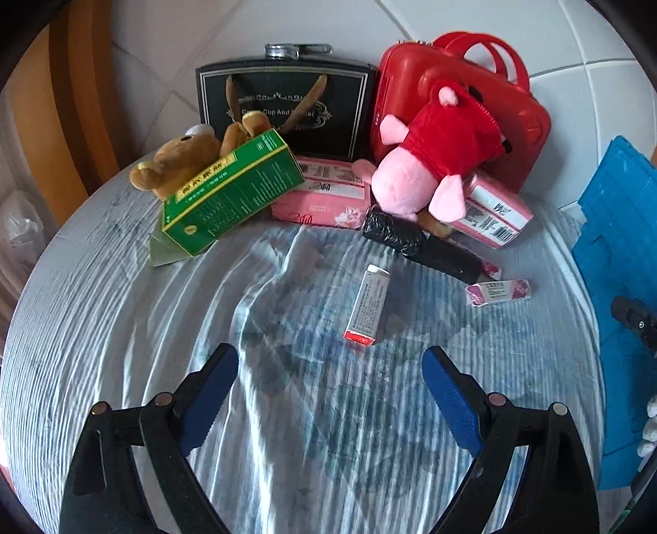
From the viewpoint of this photo, point x=402, y=196 is 25.9 centimeters away.
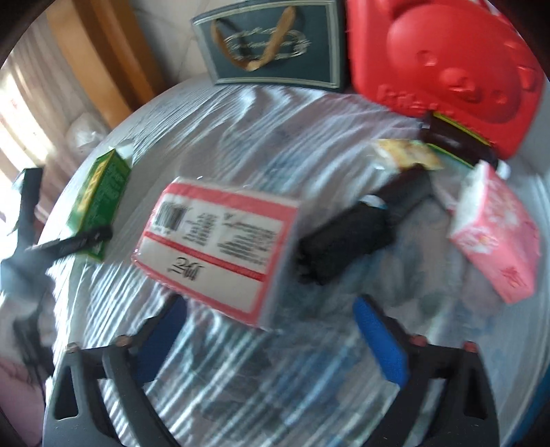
From the viewpoint of this photo, point x=386, y=126 is 22.6 centimeters away.
